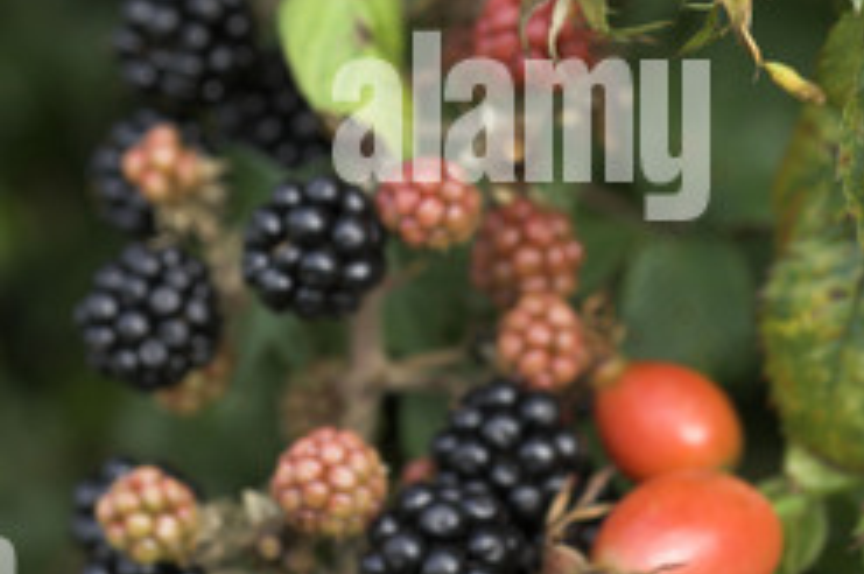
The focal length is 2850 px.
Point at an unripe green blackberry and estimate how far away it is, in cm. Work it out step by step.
Position in the image: (330, 484)
Edge pixels: (271, 484), (386, 484)
Apparent size = 386 − 271 = 115 px
Real size ≈ 1.1 cm
Distance = focal length × real size ÷ apparent size = 2850 × 1.1 ÷ 115 = 27.3 cm
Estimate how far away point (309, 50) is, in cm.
29.8
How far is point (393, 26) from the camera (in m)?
0.30
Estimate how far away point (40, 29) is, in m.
0.42
